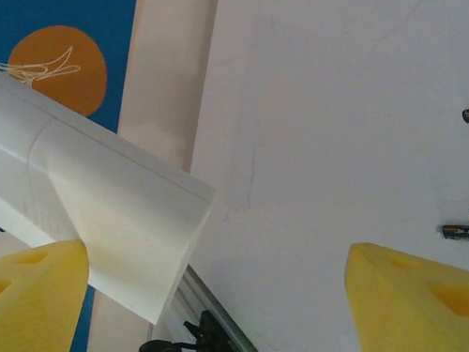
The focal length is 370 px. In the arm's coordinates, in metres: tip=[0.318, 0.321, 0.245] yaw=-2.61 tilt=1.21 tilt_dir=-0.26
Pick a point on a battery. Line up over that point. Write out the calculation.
Battery: at (451, 232)
Where the gripper would land: (216, 258)
Error right in the image ~ -0.070 m (as if seen from straight overhead; perspective puts the point's pixel right of the landing spot)
Error up in the image ~ 0.004 m
Image right, in the arm's axes = (cos(yaw), sin(yaw)) = (cos(-2.61), sin(-2.61)) = (-0.862, -0.507)
Image up, in the arm's axes = (-sin(yaw), cos(yaw)) = (0.507, -0.862)
Move = error right * image right + error up * image up = -0.070 * (-0.862, -0.507) + 0.004 * (0.507, -0.862) = (0.062, 0.032) m
Goal = tip + move = (0.318, 0.321) + (0.062, 0.032) = (0.380, 0.353) m
Length of the move = sqrt(0.062**2 + 0.032**2) = 0.070 m
Lined up already (within 0.02 m)? 0.070 >= 0.02, so no
